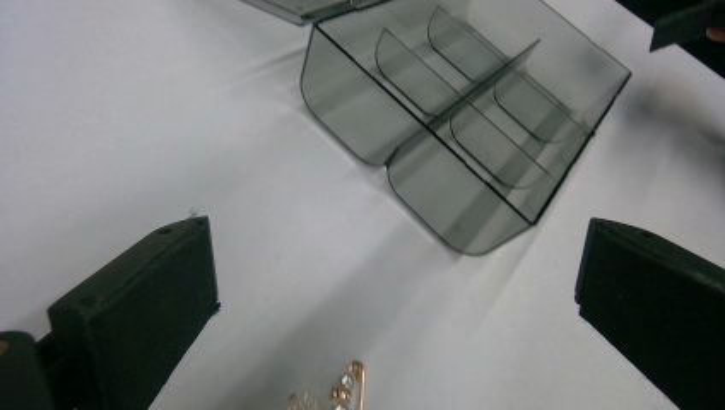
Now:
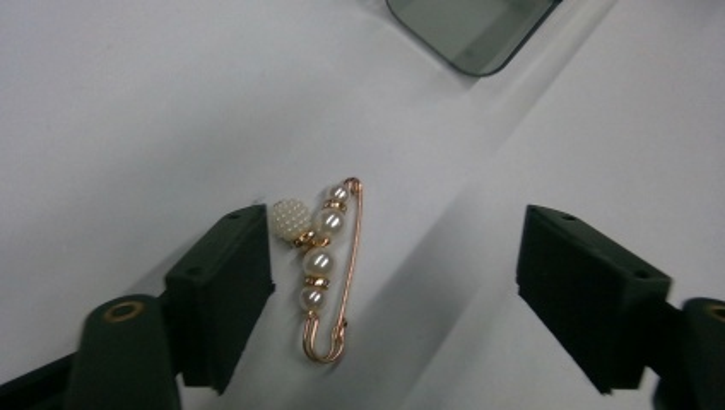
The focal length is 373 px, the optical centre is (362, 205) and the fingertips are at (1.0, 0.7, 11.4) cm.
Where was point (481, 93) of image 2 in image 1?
[466, 265]
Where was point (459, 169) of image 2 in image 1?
[447, 345]
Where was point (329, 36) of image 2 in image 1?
[338, 212]
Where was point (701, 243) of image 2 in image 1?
out of view
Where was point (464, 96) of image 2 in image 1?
[452, 268]
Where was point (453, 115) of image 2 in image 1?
[443, 289]
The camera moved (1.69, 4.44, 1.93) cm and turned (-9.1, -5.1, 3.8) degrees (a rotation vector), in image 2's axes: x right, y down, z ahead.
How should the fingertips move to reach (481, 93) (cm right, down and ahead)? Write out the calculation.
Match in image 1: (466, 265)
Lens distortion: small
With the camera's turn undone = (466, 265) rotated by (9.1, 5.1, -3.8) degrees = (503, 198)
Disparity in y = 198 - 93 = 105 px
Pixels from centre = 198 - 205 = -7 px
Depth = (focal length * move down - pixels from centre * move ahead) / disparity = (373 * 4.44 - (-7) * 1.93) / 105 = (1656.12 - (-13.51)) / 105 = 1669.63 / 105 = 15.9 cm
Right of the camera = (x - centre x) * depth / focal length = (481 - 362) * 15.9 / 373 = 5.1 cm
Down from the camera = (y - centre y) * depth / focal length = (93 - 205) * 15.9 / 373 = -4.8 cm
Offset = (right, down, depth) - fingertips = (5.1, -4.8, 15.9) - (1.0, 0.7, 11.4) = (4.1, -5.5, 4.5) cm
Between the fingers? no
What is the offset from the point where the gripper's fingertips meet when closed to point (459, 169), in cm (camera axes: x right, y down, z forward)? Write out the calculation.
Match in image 1: (447, 345)
Lens distortion: small
With the camera's turn undone = (447, 345) rotated by (9.1, 5.1, -3.8) degrees = (485, 277)
Disparity in y = 277 - 169 = 108 px
Pixels from centre = 277 - 205 = 72 px
Depth = (focal length * move down - pixels from centre * move ahead) / disparity = (373 * 4.44 - 72 * 1.93) / 108 = (1656.12 - 138.96) / 108 = 1517.16 / 108 = 14.0 cm
Right of the camera = (x - centre x) * depth / focal length = (459 - 362) * 14.0 / 373 = 3.6 cm
Down from the camera = (y - centre y) * depth / focal length = (169 - 205) * 14.0 / 373 = -1.4 cm
Offset = (right, down, depth) - fingertips = (3.6, -1.4, 14.0) - (1.0, 0.7, 11.4) = (2.6, -2.1, 2.6) cm
Between the fingers? no
